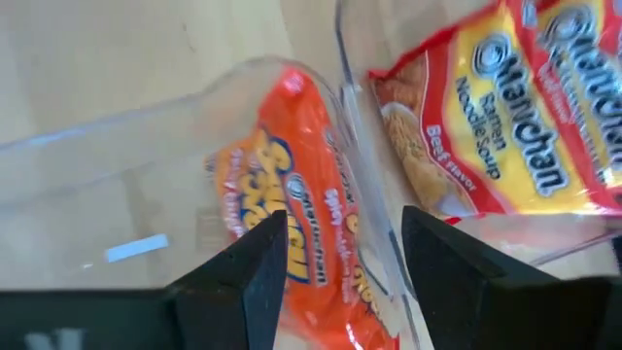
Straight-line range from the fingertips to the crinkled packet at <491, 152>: 12.3 cm.
